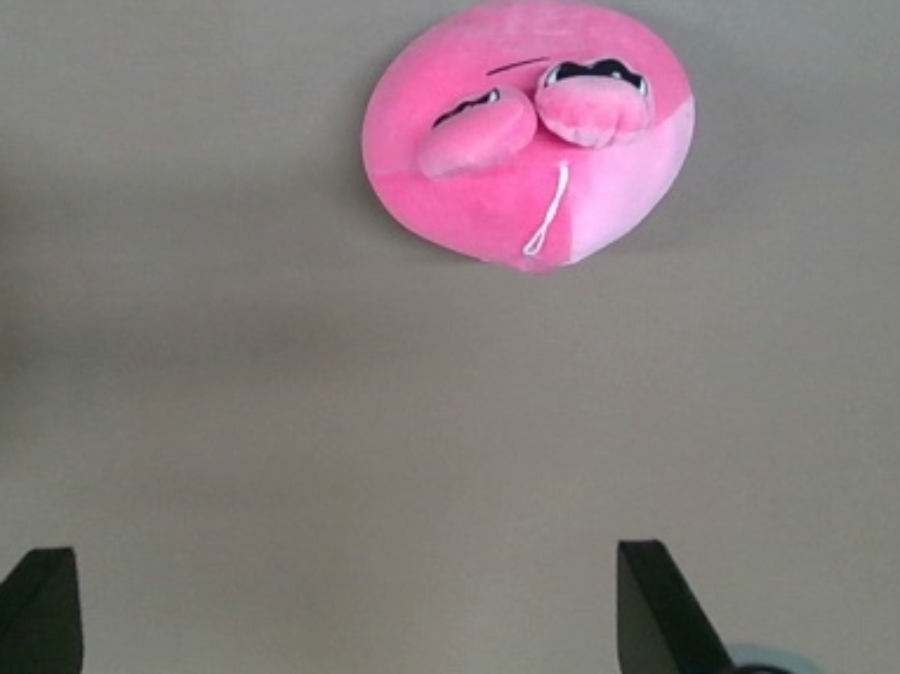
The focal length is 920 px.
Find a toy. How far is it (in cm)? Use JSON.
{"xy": [528, 130], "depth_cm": 43.0}
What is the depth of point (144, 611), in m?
0.68
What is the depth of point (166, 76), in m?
0.60
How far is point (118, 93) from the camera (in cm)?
60.8
